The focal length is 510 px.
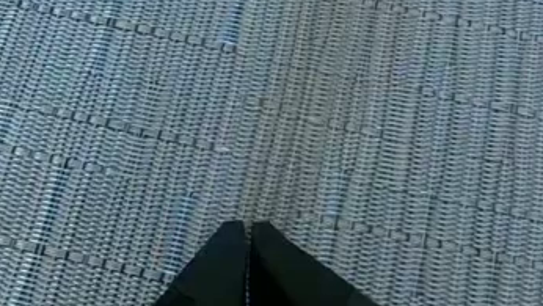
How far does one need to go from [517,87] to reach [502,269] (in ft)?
0.14

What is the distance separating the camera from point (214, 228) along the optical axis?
115mm

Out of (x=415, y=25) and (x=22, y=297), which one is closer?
(x=22, y=297)

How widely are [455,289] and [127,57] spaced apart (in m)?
0.09

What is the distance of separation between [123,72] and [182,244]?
4.2 centimetres

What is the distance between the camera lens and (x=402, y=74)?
127 mm

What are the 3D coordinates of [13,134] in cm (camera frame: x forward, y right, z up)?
(11.1, -6.0, 0.4)

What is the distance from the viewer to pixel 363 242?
116 millimetres

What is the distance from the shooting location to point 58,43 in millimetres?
115

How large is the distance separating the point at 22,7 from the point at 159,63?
3.6 cm

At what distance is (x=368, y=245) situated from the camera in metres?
0.12

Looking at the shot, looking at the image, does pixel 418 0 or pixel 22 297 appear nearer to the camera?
pixel 22 297

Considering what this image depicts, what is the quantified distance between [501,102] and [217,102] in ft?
0.22

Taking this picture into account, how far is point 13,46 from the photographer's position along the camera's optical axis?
113 millimetres

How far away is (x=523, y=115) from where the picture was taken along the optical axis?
128 mm

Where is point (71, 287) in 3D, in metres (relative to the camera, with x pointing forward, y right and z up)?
(0.107, -0.044, -0.030)

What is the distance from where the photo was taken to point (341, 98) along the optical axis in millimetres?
123

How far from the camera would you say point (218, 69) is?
0.394 ft

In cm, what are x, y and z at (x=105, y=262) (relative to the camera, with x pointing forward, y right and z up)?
(11.0, -3.7, -2.5)

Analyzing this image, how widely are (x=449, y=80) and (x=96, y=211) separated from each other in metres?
0.09
